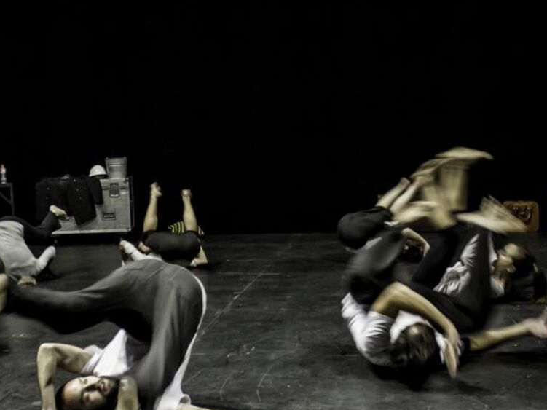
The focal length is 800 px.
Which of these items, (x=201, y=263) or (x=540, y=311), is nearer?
(x=540, y=311)

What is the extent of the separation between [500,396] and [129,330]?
5.55 ft

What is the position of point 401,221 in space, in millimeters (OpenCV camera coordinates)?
(717, 97, 4581)

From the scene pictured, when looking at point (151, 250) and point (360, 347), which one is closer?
point (360, 347)

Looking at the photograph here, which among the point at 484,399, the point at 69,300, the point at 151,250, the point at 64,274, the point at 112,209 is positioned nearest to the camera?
the point at 69,300

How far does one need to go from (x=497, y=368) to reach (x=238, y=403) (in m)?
1.37

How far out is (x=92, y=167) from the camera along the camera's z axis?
9744 millimetres

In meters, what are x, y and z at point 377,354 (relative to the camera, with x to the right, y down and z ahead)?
(0.51, 0.74, 3.99)

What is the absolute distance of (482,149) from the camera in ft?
30.2

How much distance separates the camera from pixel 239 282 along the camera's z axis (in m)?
6.57

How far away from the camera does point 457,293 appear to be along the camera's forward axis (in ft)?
14.1

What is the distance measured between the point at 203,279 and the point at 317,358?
2602 millimetres

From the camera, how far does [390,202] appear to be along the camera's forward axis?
21.6ft

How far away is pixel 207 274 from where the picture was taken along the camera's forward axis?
22.9 ft

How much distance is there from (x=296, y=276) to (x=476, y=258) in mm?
2748

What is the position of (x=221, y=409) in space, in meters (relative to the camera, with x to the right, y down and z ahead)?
(-0.23, 0.91, 3.52)

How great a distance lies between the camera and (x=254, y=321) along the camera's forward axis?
17.0ft

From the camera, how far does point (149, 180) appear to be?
980 centimetres

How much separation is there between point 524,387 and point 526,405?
0.91ft

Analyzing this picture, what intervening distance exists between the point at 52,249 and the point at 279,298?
2251 millimetres

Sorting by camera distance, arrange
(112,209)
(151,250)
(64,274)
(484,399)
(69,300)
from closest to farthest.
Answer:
(69,300), (484,399), (151,250), (64,274), (112,209)

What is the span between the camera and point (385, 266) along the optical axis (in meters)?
4.15
